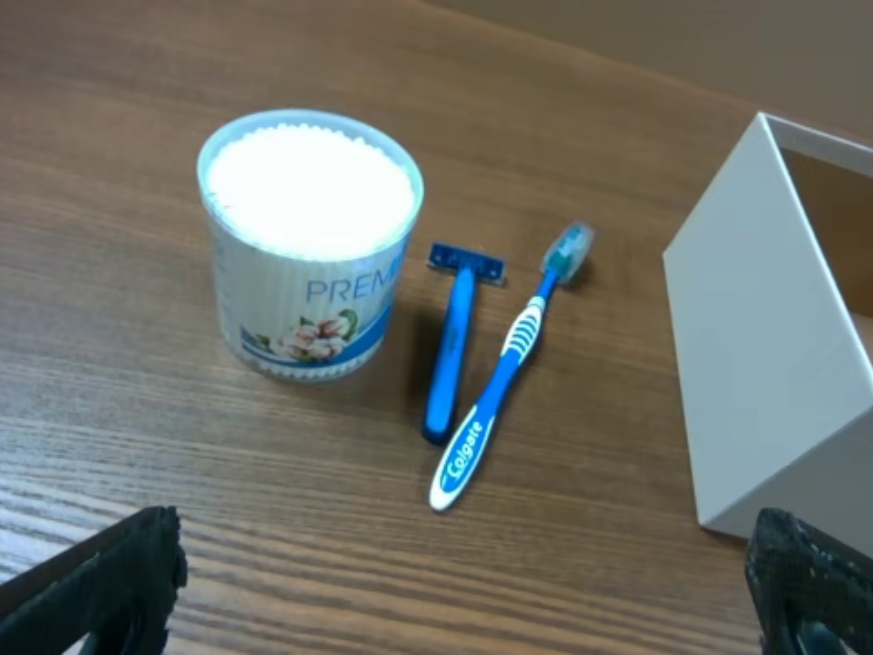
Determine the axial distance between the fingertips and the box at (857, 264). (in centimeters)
26.6 centimeters

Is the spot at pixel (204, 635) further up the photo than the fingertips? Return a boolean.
false

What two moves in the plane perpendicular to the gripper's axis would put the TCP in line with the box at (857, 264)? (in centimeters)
right by 23.5 centimeters and down by 4.9 centimeters

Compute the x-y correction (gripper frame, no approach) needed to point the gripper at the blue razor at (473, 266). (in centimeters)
right by 0.2 centimeters and down by 3.6 centimeters

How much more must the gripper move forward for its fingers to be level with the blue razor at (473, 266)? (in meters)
0.225 meters

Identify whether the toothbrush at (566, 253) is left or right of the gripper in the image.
right

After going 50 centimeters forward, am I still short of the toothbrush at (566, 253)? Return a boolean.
false

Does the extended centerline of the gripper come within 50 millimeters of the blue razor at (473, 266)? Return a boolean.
true

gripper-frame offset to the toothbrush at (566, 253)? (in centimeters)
right by 5.2 centimeters, down by 3.2 centimeters and forward by 23.3 centimeters

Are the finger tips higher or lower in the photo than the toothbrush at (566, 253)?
lower

